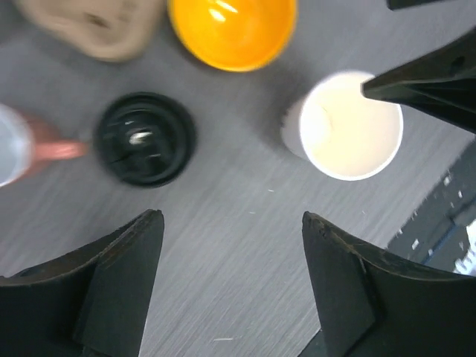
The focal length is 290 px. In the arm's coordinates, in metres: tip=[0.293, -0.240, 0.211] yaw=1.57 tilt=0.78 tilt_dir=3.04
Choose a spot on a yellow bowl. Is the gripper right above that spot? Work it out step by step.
Yellow bowl: at (235, 35)
Spot straight below the gripper: (217, 178)
Error right in the image ≈ 0.019 m
Error up in the image ≈ 0.150 m
Image right, in the arm's axes = (cos(yaw), sin(yaw)) = (cos(1.57), sin(1.57)) = (0.001, 1.000)
Image up, in the arm's axes = (-sin(yaw), cos(yaw)) = (-1.000, 0.001)
Move = error right · image right + error up · image up = 0.019 · (0.001, 1.000) + 0.150 · (-1.000, 0.001) = (-0.150, 0.019) m
Goal = tip + move = (0.293, -0.240) + (-0.150, 0.019) = (0.143, -0.221) m
Distance to move = √((-0.150)² + 0.019²) = 0.151 m
Lined up (within 0.02 m)? 0.151 ≥ 0.02, so no
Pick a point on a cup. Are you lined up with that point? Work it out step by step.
Cup: at (317, 124)
Spot straight below the gripper: (217, 178)
Error right in the image ≈ 0.117 m
Error up in the image ≈ 0.062 m
Image right, in the arm's axes = (cos(yaw), sin(yaw)) = (cos(1.57), sin(1.57)) = (0.001, 1.000)
Image up, in the arm's axes = (-sin(yaw), cos(yaw)) = (-1.000, 0.001)
Move = error right · image right + error up · image up = 0.117 · (0.001, 1.000) + 0.062 · (-1.000, 0.001) = (-0.062, 0.117) m
Goal = tip + move = (0.293, -0.240) + (-0.062, 0.117) = (0.231, -0.123) m
Distance to move = √((-0.062)² + 0.117²) = 0.132 m
Lined up (within 0.02 m)? 0.132 ≥ 0.02, so no
